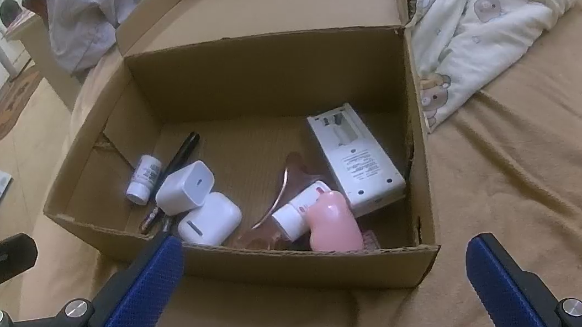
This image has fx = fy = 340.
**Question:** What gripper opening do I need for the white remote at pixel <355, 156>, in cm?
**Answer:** ~4.6 centimeters

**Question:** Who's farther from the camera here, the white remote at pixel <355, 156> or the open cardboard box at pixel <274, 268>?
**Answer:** the white remote

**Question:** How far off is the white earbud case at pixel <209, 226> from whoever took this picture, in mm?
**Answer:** ~266 millimeters

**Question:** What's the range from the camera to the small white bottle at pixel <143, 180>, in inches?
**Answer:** ~11.9 inches

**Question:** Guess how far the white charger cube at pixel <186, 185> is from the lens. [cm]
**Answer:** ~26.9 centimeters

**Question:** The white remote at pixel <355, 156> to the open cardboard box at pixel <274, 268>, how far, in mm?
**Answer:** ~115 millimeters

